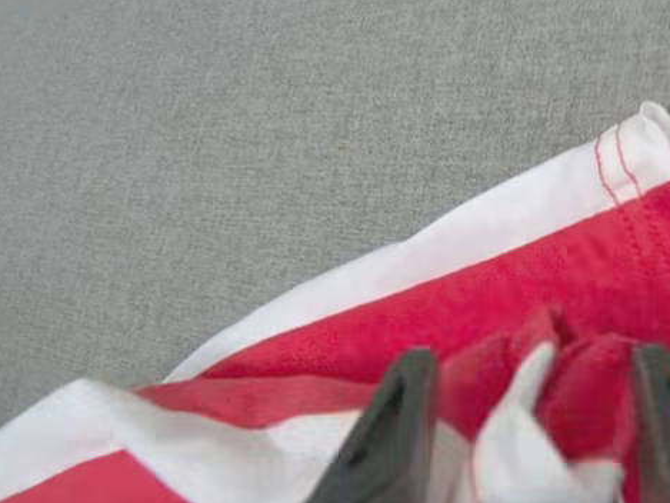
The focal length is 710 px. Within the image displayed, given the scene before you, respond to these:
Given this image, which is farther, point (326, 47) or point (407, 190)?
point (326, 47)

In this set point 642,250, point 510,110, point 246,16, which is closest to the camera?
point 642,250

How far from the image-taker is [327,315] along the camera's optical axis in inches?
7.25

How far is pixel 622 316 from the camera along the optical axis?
13.8 cm

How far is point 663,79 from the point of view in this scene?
0.490ft

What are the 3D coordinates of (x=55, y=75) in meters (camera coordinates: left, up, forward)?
(0.118, 0.076, 0.350)

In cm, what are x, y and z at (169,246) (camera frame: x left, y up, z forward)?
(5.4, 0.1, 26.1)

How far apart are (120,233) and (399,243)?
14.0 cm

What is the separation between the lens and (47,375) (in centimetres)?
29.9

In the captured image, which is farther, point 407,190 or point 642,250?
point 407,190

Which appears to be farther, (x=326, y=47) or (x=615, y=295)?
(x=326, y=47)

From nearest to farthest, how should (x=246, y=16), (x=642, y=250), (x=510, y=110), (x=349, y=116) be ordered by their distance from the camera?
1. (x=642, y=250)
2. (x=510, y=110)
3. (x=349, y=116)
4. (x=246, y=16)

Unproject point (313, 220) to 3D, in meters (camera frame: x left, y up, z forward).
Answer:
(0.006, 0.009, 0.215)

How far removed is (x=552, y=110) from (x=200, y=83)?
145 mm

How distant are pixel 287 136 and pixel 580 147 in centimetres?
10.5

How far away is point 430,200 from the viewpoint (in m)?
0.187

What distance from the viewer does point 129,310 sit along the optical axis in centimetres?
27.0

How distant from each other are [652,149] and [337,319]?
8.7 cm

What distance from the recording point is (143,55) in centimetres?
30.3

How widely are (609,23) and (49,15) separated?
28.9 centimetres

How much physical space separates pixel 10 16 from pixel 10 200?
0.353 ft

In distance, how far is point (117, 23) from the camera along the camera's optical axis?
12.79 inches

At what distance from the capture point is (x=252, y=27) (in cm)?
26.0
